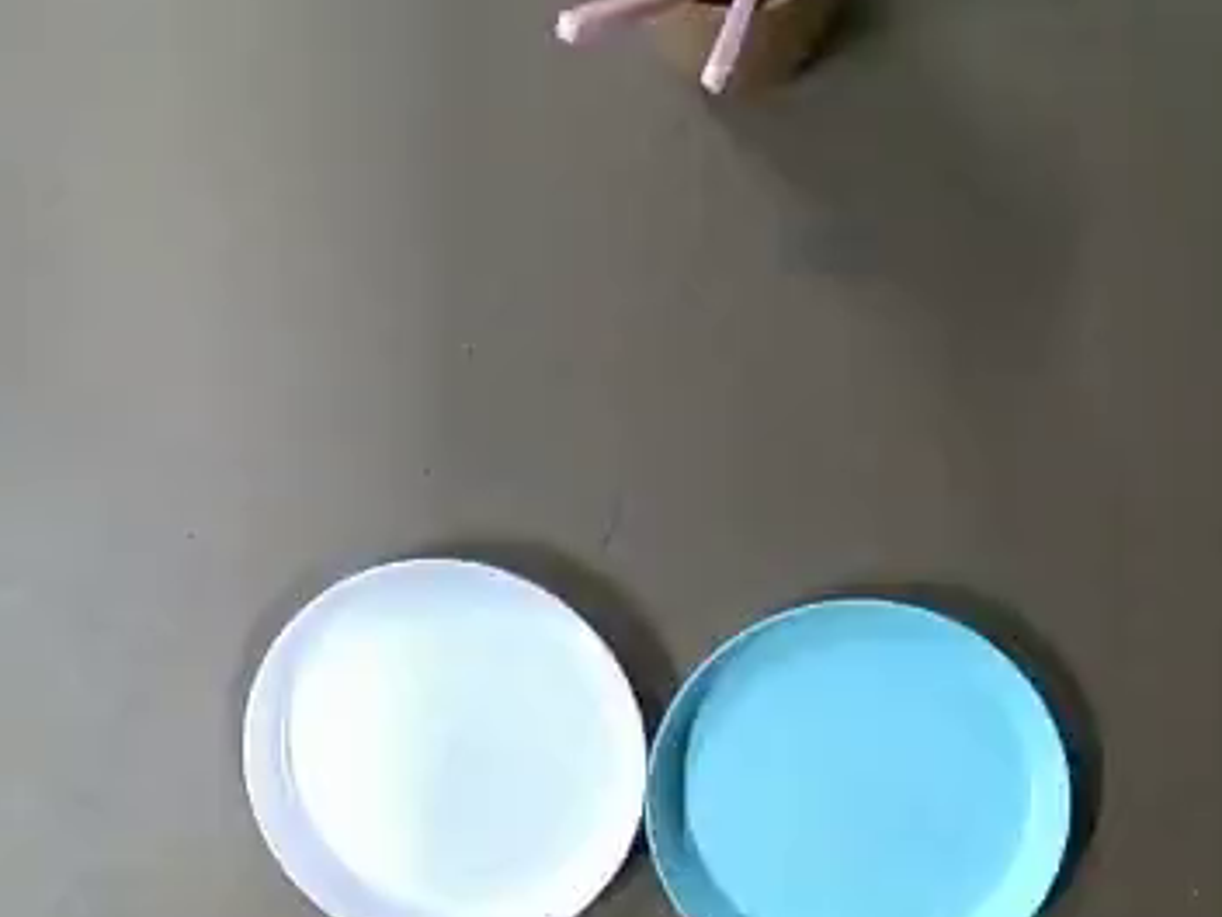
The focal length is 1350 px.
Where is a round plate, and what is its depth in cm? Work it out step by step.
Location: (442, 727)
Endpoints: (244, 757), (643, 757)
Size in pixels = 643 − 244 = 399 px
Real size ≈ 18.2 cm
Distance from the camera = focal length × real size / size in pixels = 1350 × 18.2 / 399 = 61.6 cm
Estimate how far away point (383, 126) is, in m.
0.575
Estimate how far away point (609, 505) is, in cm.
59.3
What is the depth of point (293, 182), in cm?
58.3
